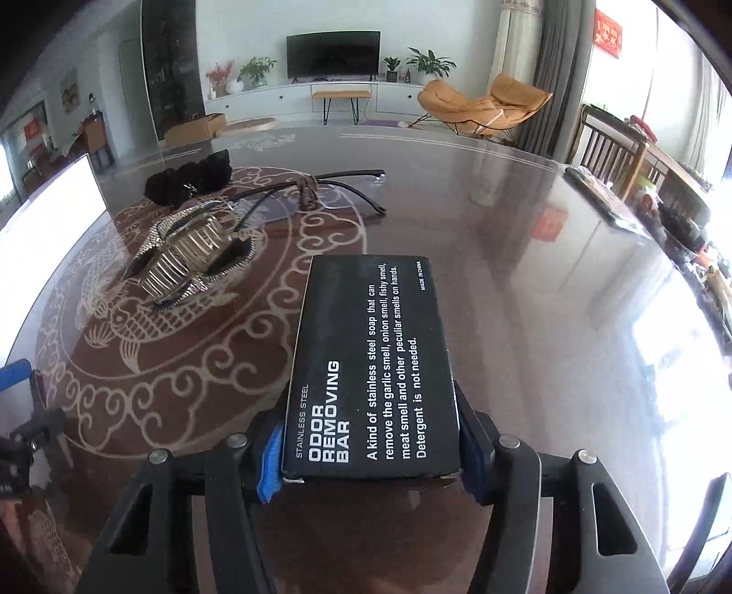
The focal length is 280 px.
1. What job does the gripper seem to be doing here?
Picking up or moving a small box
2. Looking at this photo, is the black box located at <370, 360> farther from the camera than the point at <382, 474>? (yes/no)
yes
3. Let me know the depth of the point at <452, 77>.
The camera is 1.84 m from the point at <452, 77>.
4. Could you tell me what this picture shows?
A black gripper holds a small dark box over a shiny brown patterned table, with hair accessories on the table and a living room with a TV and an orange lounge chair behind.
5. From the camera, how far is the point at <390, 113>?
It's 2.11 m away.
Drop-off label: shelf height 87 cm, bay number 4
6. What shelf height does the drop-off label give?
87 cm
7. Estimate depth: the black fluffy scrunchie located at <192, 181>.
Its depth is about 0.22 m.
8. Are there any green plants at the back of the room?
Yes, near the TV
